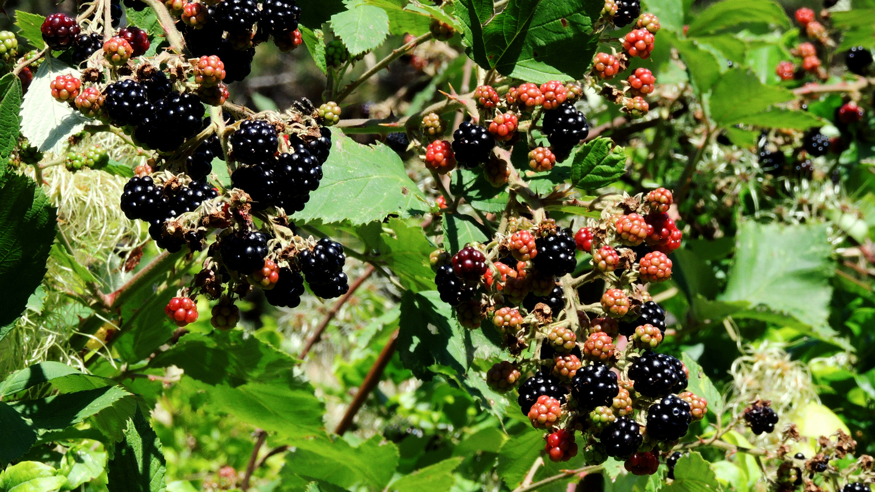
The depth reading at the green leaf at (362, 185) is 0.450 metres.
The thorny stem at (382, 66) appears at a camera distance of 0.485 metres.
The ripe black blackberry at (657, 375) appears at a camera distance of 0.391 metres.
